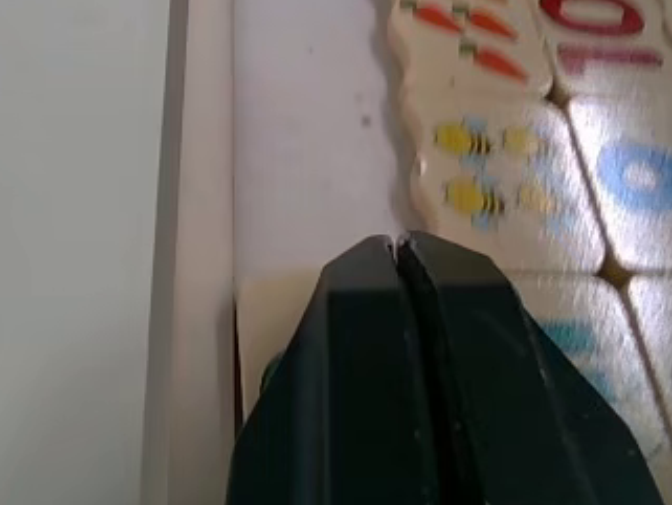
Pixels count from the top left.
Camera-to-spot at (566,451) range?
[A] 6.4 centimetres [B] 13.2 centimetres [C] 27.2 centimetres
A
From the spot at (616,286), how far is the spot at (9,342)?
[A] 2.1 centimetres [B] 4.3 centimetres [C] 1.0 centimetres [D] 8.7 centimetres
D
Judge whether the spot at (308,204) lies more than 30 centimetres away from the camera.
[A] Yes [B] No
B
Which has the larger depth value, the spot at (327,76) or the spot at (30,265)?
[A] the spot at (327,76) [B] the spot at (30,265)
A
